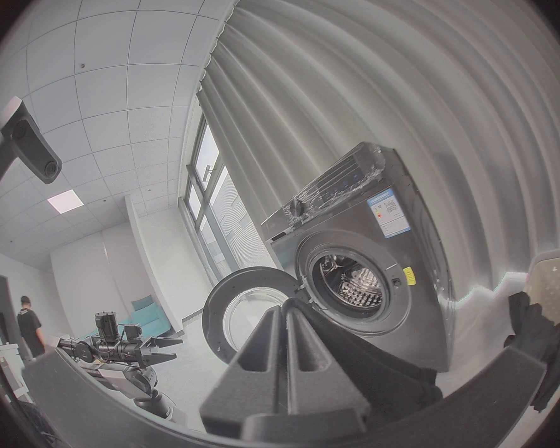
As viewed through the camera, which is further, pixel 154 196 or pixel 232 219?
pixel 154 196

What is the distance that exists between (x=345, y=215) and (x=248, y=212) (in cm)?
120.5

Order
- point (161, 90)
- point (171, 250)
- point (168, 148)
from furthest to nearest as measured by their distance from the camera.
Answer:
point (171, 250) > point (168, 148) > point (161, 90)

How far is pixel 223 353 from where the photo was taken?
0.520m

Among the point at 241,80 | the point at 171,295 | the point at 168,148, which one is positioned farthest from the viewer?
the point at 171,295

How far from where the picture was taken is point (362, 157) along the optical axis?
0.349 metres

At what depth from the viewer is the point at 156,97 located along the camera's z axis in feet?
4.623

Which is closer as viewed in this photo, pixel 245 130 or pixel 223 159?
pixel 245 130

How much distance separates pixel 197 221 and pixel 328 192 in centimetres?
379.6

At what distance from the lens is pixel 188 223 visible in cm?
379.4

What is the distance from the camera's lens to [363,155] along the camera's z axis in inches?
13.63

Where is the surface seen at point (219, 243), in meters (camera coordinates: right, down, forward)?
(-1.112, 0.354, 2.900)

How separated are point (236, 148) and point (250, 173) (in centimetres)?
28.8

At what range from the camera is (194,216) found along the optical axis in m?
3.795

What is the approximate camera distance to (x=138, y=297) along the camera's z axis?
2.748 metres

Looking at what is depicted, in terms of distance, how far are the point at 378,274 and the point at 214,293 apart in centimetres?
56.6

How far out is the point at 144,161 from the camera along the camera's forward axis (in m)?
2.179

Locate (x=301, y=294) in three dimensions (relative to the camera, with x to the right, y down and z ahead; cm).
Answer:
(8.9, 29.9, 65.5)

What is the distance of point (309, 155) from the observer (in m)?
0.938

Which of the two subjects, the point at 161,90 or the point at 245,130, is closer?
the point at 245,130

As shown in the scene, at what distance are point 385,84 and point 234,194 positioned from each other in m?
2.103

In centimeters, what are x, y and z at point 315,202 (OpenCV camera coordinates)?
(10.8, -6.7, 49.3)

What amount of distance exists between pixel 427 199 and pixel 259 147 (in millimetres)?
1126
